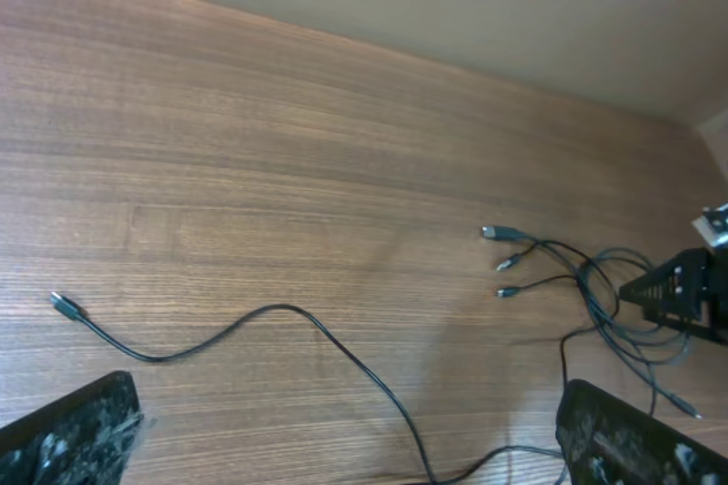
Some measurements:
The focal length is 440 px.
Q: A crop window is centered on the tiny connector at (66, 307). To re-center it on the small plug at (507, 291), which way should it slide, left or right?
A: right
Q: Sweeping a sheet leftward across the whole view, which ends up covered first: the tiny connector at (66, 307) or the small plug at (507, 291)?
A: the small plug
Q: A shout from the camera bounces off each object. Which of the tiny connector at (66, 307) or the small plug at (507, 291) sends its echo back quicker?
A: the tiny connector
